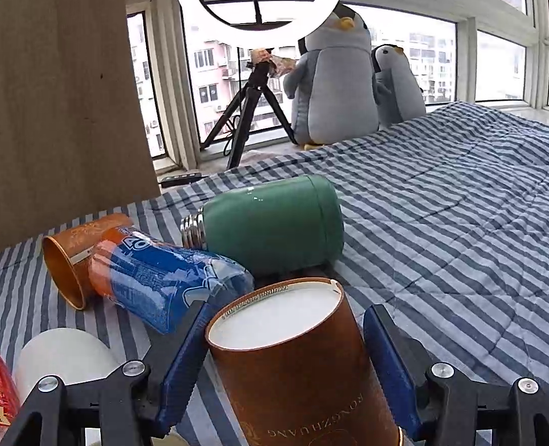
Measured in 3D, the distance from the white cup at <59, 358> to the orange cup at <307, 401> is 4.9in.
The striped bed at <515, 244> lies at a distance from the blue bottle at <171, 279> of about 12.6in.
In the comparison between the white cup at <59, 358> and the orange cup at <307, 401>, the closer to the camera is the orange cup.
